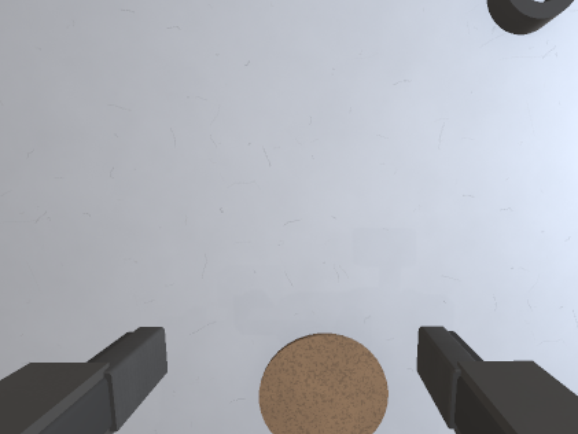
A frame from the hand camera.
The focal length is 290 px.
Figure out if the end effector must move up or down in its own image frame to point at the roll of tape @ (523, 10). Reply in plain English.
Needs to go up.

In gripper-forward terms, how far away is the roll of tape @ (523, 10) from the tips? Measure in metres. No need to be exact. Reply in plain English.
0.10 metres along the approach axis.

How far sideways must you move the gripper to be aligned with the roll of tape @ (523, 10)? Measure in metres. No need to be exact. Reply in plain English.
From here, 0.14 metres to the right.

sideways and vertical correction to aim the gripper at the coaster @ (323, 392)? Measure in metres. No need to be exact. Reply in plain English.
Correction is 0.01 metres to the right and 0.09 metres down.

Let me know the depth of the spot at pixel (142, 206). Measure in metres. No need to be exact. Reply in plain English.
0.22 metres or so.

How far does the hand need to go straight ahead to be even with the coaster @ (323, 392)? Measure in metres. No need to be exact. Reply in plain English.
The coaster @ (323, 392) is 0.10 metres ahead.

